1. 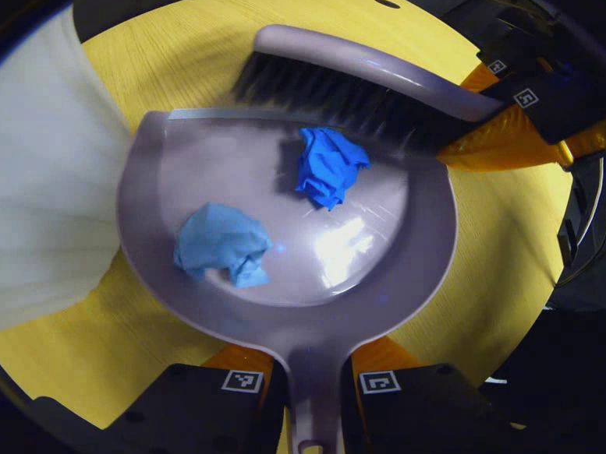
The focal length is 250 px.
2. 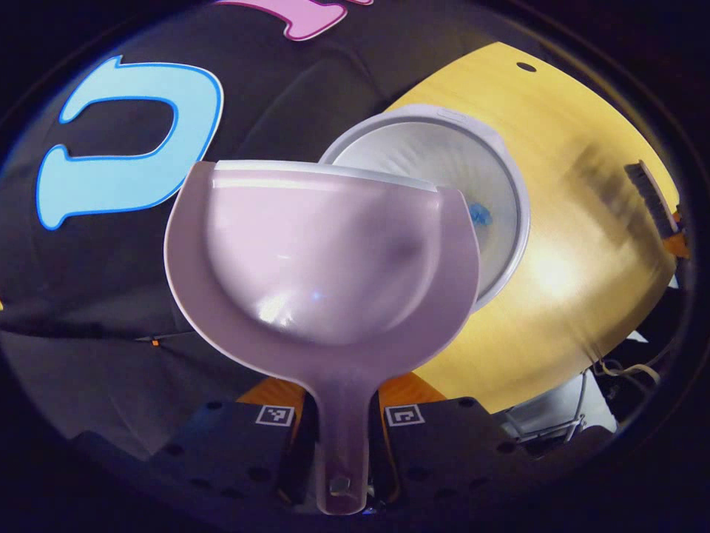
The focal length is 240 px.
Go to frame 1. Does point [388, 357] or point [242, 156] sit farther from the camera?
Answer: Point [242, 156].
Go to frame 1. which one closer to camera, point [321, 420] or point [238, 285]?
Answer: Point [321, 420].
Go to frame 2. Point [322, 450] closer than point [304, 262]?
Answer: Yes.
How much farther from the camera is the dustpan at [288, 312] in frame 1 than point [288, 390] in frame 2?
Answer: 0.040 meters.
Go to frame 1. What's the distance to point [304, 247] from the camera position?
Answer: 0.147 meters.
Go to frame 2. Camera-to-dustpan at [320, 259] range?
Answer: 0.145 meters.
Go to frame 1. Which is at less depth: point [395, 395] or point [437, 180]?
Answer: Point [395, 395].
